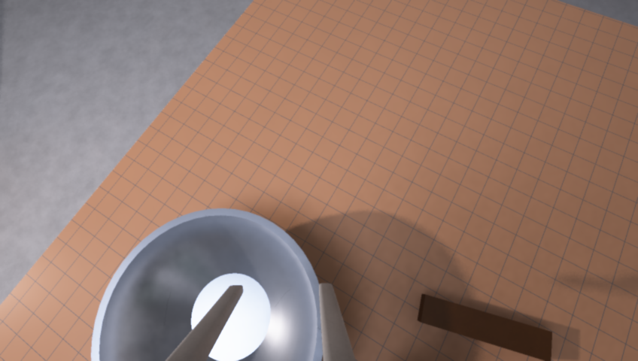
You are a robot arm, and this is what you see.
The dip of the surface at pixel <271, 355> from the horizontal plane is 37°.
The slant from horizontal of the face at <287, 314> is 38°.
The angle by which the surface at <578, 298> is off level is 0°.
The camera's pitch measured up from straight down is 19°.
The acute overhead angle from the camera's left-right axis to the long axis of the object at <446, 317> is 16°.
